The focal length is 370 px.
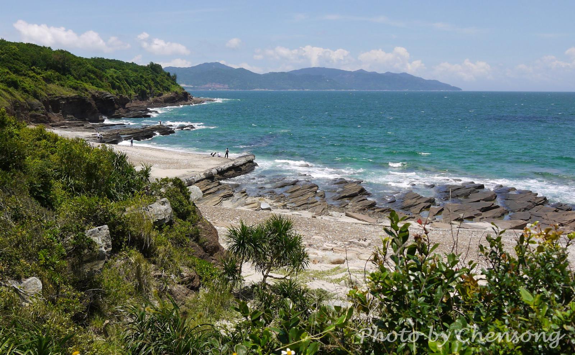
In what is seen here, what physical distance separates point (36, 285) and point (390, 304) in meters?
7.21

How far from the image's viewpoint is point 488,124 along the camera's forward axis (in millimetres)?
73562

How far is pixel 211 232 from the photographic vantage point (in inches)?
620

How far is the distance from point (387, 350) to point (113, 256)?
361 inches

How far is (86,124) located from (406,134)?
171ft

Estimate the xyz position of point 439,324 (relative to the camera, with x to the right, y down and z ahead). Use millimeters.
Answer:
(1409, 1366, 3449)

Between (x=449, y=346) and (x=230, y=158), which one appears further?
(x=230, y=158)

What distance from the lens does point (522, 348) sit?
2.89m

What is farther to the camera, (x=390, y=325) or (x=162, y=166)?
(x=162, y=166)

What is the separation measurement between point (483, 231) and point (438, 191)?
29.5 feet

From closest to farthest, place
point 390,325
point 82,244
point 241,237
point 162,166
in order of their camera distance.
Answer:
point 390,325
point 82,244
point 241,237
point 162,166

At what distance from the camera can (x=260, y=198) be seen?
29406 mm

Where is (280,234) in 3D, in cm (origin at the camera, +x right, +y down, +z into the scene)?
(-21, 181, 1173)

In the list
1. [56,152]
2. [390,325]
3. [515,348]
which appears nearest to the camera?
[515,348]

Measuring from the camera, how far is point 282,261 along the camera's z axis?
462 inches

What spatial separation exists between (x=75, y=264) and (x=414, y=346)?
8439 millimetres

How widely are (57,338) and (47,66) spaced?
79604mm

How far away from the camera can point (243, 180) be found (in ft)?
113

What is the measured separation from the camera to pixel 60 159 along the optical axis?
43.8 ft

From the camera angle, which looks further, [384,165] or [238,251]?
[384,165]

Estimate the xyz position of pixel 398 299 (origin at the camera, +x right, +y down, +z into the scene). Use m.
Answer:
(1.04, 1.14, 3.48)

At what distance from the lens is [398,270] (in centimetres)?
354

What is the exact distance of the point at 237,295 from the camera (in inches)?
466
